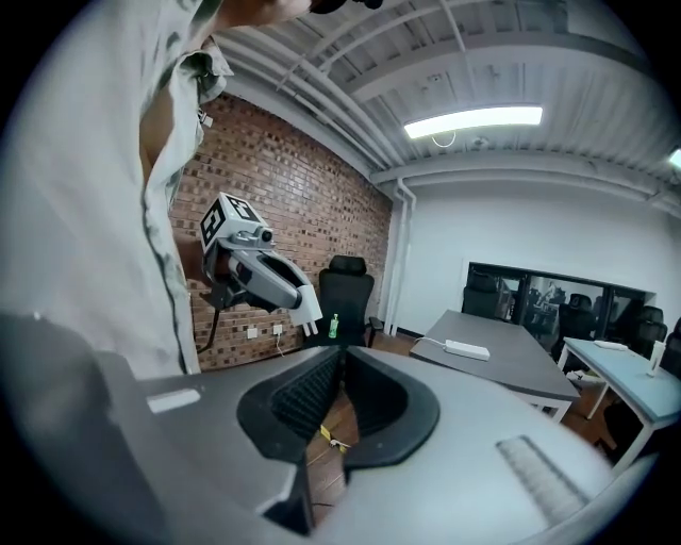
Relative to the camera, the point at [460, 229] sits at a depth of 1.87 m.
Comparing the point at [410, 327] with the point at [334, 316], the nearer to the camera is the point at [334, 316].
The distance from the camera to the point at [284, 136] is 1.11 m.
